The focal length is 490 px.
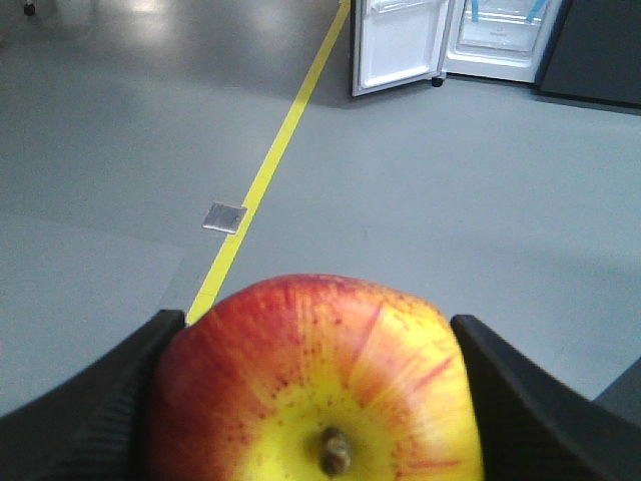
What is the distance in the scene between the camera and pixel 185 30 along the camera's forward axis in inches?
94.58

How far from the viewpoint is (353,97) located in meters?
2.008

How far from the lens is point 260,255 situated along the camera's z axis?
4.982 feet

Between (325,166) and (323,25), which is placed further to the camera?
(323,25)

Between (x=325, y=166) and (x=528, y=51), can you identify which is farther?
(x=528, y=51)

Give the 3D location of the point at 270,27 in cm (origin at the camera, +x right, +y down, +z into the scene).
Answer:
(-23.4, -94.6, 238.9)

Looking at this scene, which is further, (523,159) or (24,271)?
(523,159)

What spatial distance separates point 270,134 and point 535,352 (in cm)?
116.5

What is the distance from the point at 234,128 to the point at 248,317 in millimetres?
1884

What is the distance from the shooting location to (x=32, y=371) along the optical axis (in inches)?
51.38

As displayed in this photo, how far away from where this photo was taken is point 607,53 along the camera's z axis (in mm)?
1761

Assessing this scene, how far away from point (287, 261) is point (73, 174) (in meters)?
0.882

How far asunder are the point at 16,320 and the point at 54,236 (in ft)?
0.983

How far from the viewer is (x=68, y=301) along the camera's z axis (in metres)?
1.440

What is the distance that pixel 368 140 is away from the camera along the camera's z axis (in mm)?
1837

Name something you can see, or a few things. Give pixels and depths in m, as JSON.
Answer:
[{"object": "apple", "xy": [310, 391], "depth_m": 0.093}]

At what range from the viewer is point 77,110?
6.668ft

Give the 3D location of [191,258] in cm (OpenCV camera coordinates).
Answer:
(-39.3, 10.6, 152.1)
